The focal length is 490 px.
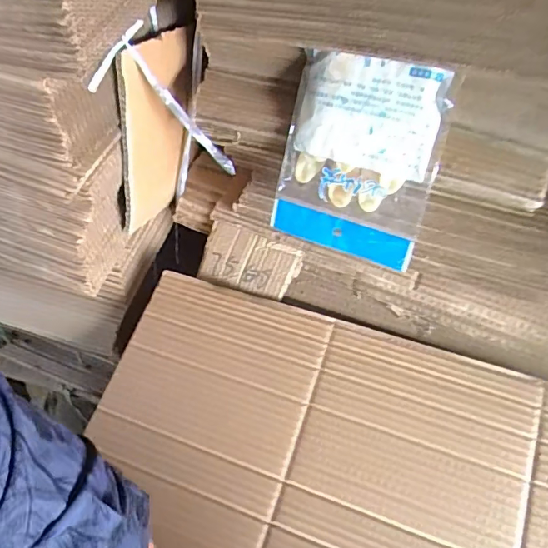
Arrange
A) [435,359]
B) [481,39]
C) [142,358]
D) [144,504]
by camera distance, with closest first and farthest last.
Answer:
[144,504] < [481,39] < [435,359] < [142,358]

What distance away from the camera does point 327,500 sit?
46.7 cm

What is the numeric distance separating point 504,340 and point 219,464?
1.027ft

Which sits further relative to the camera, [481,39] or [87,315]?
[87,315]

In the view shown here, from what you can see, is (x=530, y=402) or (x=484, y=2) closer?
(x=484, y=2)

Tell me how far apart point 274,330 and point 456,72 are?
0.310 metres

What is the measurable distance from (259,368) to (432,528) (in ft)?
0.729

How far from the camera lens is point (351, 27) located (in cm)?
37.8

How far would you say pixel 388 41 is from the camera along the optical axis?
0.374 m

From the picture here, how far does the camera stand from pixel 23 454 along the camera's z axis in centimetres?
22.0

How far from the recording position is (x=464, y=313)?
1.660ft

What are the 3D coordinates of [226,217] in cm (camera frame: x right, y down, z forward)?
(-5.5, -6.5, 57.0)

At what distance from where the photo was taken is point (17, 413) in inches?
8.94

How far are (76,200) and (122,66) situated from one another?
140mm

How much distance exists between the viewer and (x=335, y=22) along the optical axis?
38.3 centimetres

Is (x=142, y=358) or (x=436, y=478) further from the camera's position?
(x=142, y=358)

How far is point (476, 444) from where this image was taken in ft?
1.530

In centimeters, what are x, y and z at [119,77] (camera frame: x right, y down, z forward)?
(-14.5, -18.4, 46.2)

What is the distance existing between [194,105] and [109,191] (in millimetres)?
129

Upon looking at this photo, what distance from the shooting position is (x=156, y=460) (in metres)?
0.509

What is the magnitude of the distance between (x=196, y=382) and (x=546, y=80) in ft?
1.386

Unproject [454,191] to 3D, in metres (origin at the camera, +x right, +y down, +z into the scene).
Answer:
(0.156, -0.071, 0.425)

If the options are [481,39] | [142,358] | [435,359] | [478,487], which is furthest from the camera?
[142,358]
